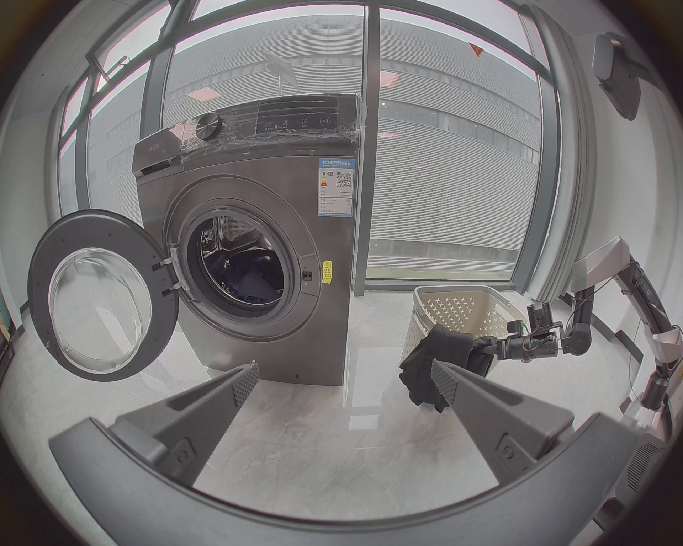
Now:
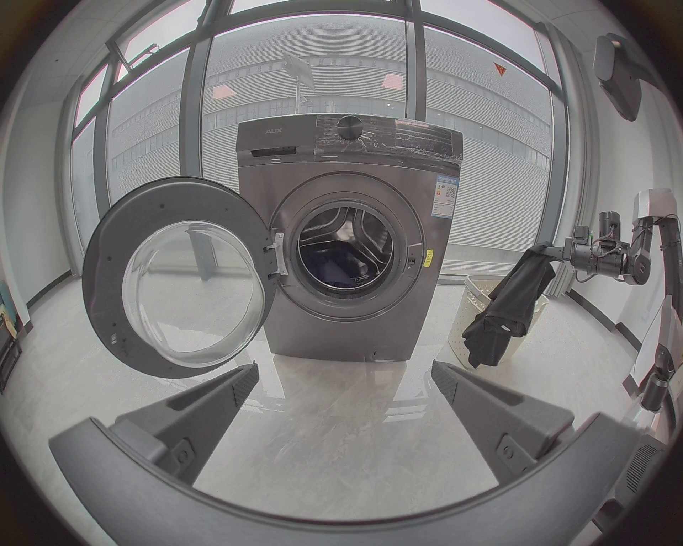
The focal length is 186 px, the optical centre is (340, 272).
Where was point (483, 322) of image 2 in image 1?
[425, 351]
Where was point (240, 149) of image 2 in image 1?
[135, 169]
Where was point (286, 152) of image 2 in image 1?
[166, 166]
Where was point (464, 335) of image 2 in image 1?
[403, 365]
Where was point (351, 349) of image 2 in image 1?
[271, 369]
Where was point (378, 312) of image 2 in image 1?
[284, 333]
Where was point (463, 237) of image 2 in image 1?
[437, 238]
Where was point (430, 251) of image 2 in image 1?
[327, 262]
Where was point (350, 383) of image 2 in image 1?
[270, 405]
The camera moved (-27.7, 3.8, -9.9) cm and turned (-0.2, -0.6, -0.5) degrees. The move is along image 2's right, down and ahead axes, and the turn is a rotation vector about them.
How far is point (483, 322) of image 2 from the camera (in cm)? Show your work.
In image 1: (425, 351)
Lens distortion: too large to triangulate
Depth ≈ 53.2 cm
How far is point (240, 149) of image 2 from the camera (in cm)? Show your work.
In image 1: (135, 169)
Lens distortion: too large to triangulate
Depth ≈ 37.8 cm
